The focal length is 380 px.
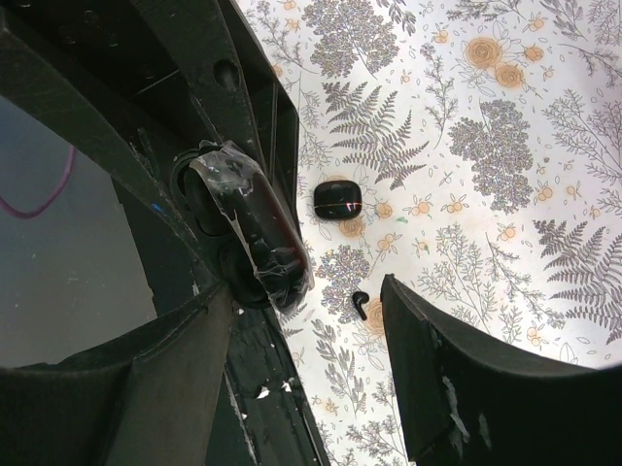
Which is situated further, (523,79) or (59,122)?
(523,79)

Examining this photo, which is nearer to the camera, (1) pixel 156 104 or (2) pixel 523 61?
(1) pixel 156 104

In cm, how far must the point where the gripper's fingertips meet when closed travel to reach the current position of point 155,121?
9.3

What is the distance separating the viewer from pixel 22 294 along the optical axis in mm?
470

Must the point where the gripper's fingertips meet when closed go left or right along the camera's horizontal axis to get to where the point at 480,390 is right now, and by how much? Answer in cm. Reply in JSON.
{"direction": "right", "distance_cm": 2.9}

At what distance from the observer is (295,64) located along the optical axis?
1.538 ft

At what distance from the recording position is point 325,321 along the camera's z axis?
418 millimetres

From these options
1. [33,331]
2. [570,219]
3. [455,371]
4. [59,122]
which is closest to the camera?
[455,371]

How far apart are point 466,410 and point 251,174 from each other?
88mm

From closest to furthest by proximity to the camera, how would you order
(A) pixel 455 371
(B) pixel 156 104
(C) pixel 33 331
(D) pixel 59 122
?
(A) pixel 455 371 < (D) pixel 59 122 < (B) pixel 156 104 < (C) pixel 33 331

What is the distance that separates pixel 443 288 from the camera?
40.8cm

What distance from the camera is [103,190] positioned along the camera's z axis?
47.7 cm

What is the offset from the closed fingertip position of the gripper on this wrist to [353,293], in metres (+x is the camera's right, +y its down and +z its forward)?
(0.046, 0.041, 0.260)

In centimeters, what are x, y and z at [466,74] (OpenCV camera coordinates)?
(18.1, -19.0, 44.0)

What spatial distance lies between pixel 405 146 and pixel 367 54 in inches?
4.92

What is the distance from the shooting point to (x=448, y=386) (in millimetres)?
77

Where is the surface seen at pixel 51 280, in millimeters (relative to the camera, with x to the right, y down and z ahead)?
(-323, 53, 468)

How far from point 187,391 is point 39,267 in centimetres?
49.1

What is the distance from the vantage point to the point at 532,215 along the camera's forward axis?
40.8 centimetres

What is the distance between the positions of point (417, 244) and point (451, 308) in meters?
0.077

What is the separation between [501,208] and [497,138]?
8.0cm

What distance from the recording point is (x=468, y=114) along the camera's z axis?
0.433 metres

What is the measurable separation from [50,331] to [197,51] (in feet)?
1.557

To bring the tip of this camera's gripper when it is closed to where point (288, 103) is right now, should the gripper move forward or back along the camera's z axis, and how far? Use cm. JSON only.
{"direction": "forward", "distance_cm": 3.1}

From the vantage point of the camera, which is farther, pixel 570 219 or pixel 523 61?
pixel 523 61

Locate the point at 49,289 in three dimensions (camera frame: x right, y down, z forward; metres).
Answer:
(-0.324, 0.065, 0.467)

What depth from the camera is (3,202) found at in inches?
19.34
